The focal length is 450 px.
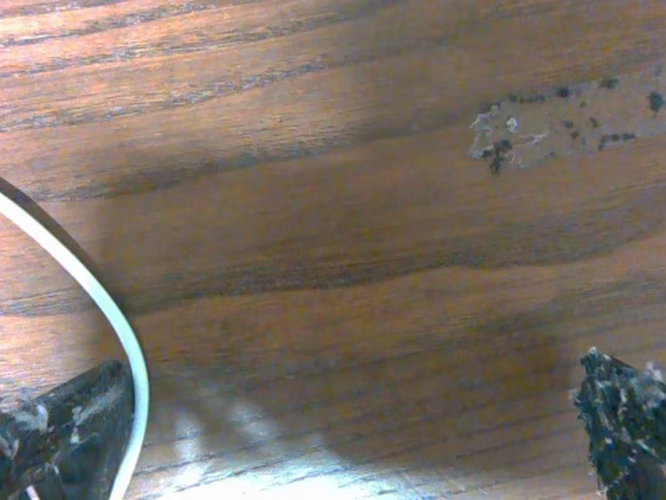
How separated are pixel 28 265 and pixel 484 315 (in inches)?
3.94

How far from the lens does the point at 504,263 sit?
100 mm

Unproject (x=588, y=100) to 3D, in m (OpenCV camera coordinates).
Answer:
(0.058, -0.034, 0.099)

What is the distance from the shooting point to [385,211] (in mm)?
99

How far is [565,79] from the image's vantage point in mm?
99

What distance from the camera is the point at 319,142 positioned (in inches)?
3.89

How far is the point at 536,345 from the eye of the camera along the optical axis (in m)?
0.100

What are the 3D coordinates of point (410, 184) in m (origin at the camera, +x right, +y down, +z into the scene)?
(0.017, -0.015, 0.099)

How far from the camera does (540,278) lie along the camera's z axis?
10.0 cm

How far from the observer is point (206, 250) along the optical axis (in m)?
0.099

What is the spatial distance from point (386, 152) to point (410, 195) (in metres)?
0.011

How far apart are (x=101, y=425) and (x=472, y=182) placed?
89mm

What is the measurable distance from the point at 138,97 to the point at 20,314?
0.053m

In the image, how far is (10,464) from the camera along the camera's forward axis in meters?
0.064

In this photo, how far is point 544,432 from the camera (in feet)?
0.329

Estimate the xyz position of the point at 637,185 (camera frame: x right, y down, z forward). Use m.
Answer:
(0.070, -0.015, 0.100)

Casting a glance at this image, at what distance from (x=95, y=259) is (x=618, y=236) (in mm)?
116
